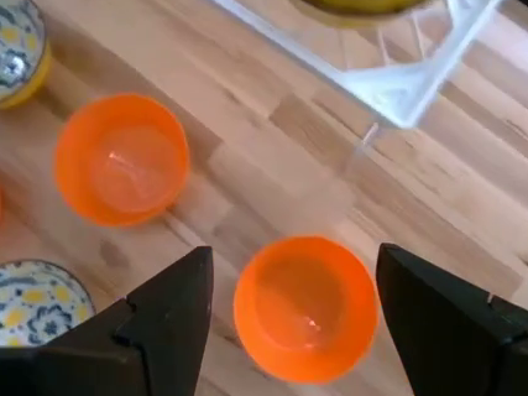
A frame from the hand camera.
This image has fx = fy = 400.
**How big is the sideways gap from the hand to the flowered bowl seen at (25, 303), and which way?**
It comes to 22.7 centimetres left.

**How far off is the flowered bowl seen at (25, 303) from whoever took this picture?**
Estimated at 36.1 centimetres.

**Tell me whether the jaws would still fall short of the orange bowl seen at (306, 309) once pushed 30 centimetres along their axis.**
no

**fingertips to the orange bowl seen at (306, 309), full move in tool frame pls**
It's 2.8 centimetres right, 17.6 centimetres down and 21.5 centimetres forward.

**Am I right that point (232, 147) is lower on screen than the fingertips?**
No.

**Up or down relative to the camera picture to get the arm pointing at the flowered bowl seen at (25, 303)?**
Down, in the image.

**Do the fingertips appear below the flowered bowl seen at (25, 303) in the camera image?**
No.

